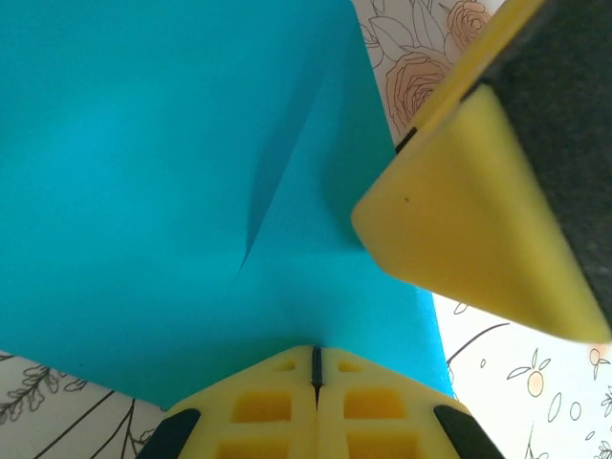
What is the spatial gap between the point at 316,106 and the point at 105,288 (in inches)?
2.84

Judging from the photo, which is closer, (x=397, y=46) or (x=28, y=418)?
(x=28, y=418)

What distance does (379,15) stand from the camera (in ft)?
0.41

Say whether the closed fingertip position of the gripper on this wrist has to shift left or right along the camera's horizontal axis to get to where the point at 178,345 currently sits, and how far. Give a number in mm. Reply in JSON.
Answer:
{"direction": "left", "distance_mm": 32}

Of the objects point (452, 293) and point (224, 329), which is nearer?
point (452, 293)

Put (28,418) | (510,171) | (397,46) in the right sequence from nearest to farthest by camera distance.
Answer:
(510,171)
(28,418)
(397,46)

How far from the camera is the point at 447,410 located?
0.06m

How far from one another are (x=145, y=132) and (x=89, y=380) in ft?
0.18

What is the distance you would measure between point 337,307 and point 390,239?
0.04 m

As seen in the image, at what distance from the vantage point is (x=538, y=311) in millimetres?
49

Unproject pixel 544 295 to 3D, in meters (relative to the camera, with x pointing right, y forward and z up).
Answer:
(0.030, 0.047, -0.008)

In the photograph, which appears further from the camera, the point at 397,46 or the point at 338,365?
the point at 397,46

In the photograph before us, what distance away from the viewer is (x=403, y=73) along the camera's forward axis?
0.408ft

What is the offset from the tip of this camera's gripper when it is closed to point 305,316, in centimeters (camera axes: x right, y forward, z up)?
(-0.3, 0.3, 1.2)

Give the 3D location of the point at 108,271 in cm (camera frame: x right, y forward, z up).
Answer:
(-4.4, 8.1, -0.9)

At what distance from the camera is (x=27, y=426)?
7.3cm

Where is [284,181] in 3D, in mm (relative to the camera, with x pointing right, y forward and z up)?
(-7, 99, 13)

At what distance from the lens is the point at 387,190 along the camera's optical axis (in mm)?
61

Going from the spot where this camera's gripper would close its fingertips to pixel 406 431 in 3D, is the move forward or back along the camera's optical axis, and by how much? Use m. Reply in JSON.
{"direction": "back", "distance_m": 0.037}

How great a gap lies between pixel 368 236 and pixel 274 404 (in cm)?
3.7

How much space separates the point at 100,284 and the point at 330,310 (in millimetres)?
55

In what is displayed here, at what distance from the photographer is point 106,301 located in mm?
80

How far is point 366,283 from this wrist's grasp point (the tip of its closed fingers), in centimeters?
2.6

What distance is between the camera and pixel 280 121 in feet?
0.33

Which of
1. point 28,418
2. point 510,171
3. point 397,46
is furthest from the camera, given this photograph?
point 397,46

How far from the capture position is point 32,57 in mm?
80

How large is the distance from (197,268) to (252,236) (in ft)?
0.05
